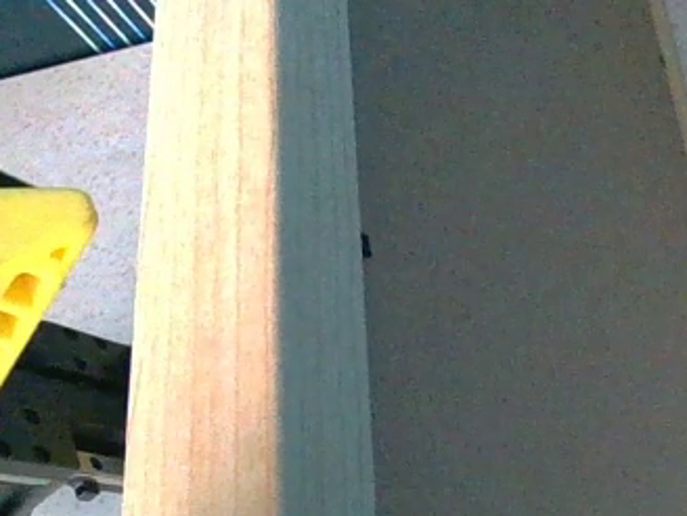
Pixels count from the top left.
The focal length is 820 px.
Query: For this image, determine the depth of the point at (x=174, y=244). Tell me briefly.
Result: Maybe 104 mm.
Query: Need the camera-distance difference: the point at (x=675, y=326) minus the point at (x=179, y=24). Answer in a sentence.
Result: It's 188 mm deeper.
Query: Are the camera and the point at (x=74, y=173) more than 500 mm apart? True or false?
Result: True
